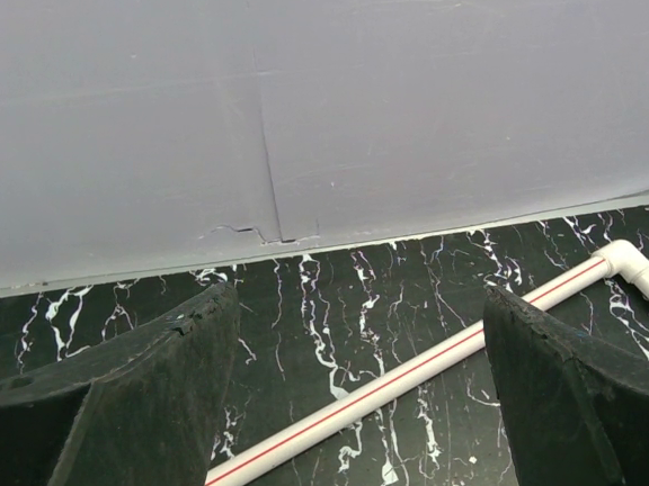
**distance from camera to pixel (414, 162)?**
51.5 centimetres

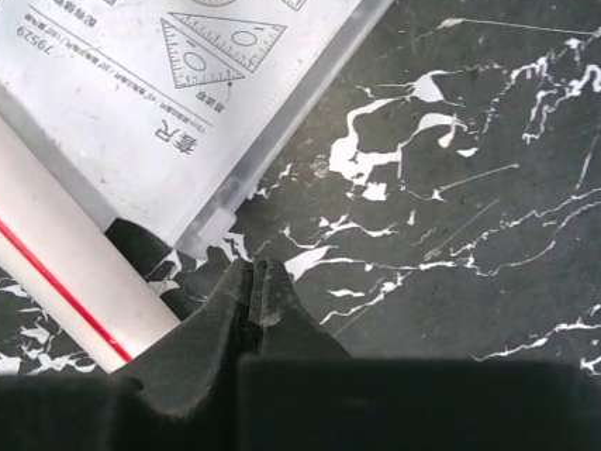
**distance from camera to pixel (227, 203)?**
17.9 centimetres

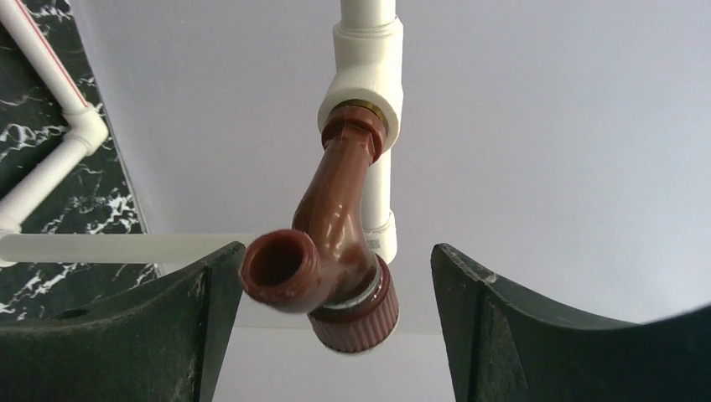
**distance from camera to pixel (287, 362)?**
62.8 centimetres

